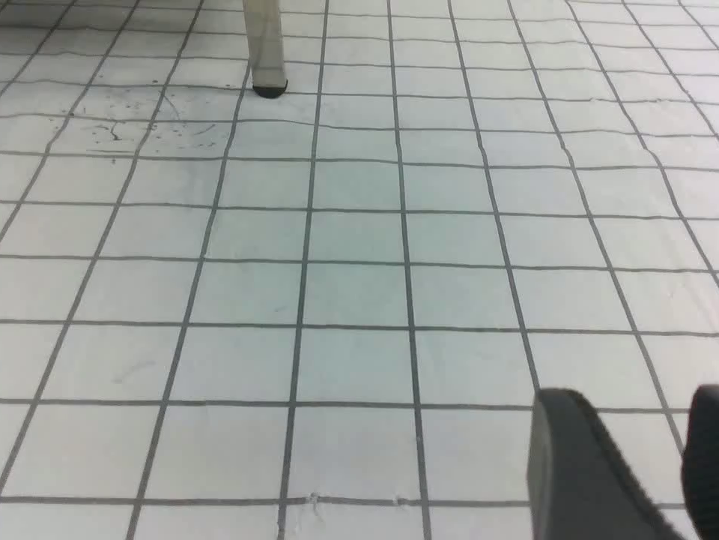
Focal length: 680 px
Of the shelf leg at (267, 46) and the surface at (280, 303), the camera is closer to the surface at (280, 303).
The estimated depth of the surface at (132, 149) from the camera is 37.9 cm.
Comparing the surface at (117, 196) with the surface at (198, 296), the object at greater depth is the surface at (117, 196).
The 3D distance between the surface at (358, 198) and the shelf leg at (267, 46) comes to 12.1 cm.
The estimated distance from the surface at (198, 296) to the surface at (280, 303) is 3.6 cm.
